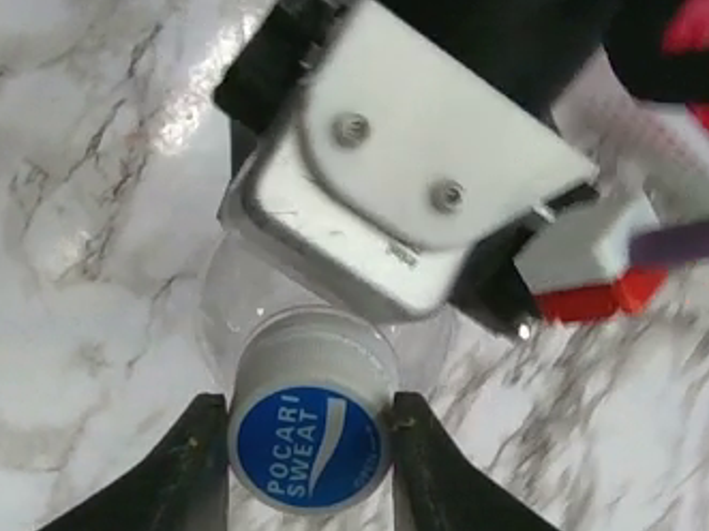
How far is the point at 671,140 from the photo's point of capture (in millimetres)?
474

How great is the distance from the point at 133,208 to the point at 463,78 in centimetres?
28.2

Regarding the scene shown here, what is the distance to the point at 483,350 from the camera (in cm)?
50.2

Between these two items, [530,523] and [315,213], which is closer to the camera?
[530,523]

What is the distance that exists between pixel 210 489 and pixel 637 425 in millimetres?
521

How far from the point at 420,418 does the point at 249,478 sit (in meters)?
0.031

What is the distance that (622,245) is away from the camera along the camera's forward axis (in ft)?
0.428

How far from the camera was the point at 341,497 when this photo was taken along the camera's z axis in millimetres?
138

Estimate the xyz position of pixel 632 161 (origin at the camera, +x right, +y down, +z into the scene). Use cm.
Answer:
(18.4, -6.8, 55.8)

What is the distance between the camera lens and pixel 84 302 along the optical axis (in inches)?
15.31

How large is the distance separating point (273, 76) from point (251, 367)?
89 mm

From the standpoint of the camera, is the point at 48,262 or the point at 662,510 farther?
the point at 662,510

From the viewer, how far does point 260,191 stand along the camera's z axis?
13.9cm

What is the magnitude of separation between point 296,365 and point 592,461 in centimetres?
46.1

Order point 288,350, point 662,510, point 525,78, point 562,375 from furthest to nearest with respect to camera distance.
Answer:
point 662,510 > point 562,375 > point 525,78 > point 288,350

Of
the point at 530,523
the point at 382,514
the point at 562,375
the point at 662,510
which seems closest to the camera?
the point at 530,523

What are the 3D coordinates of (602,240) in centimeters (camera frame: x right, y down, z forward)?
(3.8, -0.4, 13.0)

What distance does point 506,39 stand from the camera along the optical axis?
20.1 cm

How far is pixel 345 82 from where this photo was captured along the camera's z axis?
14.1 centimetres

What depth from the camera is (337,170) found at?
139 millimetres

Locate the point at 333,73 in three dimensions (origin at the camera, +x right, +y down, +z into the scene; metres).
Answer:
(-0.004, -0.032, 0.141)

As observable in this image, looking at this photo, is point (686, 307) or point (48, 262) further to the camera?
point (686, 307)

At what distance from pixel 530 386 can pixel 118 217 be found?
0.271 meters
